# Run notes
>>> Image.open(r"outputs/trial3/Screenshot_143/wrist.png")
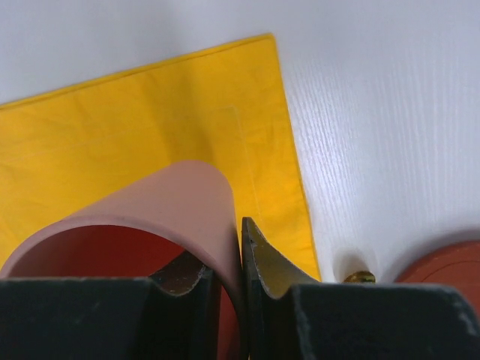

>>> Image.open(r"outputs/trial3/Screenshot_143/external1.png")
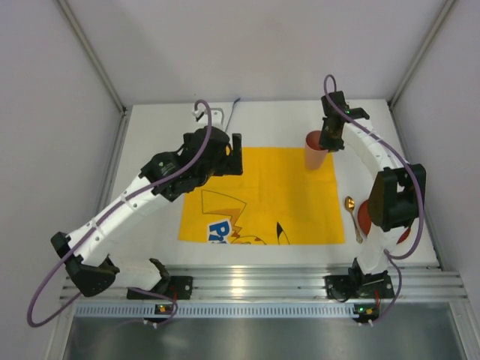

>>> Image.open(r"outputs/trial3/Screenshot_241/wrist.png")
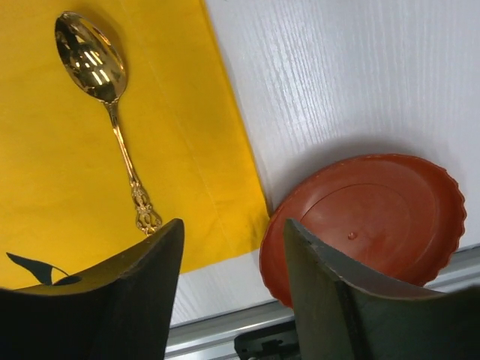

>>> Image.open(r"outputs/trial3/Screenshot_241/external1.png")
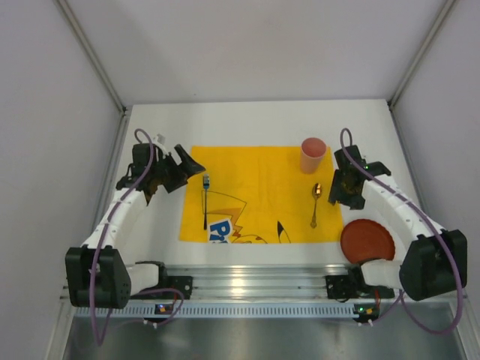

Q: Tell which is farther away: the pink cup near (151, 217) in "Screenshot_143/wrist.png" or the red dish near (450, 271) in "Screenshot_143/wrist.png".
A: The red dish is further away.
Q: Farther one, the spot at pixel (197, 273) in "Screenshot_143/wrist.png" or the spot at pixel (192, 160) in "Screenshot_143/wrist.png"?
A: The spot at pixel (192, 160) in "Screenshot_143/wrist.png" is further away.
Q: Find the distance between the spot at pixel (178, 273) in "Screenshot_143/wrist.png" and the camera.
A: It's 3.2 inches away.
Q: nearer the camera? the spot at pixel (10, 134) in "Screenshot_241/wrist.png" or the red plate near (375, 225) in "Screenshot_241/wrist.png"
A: The spot at pixel (10, 134) in "Screenshot_241/wrist.png".
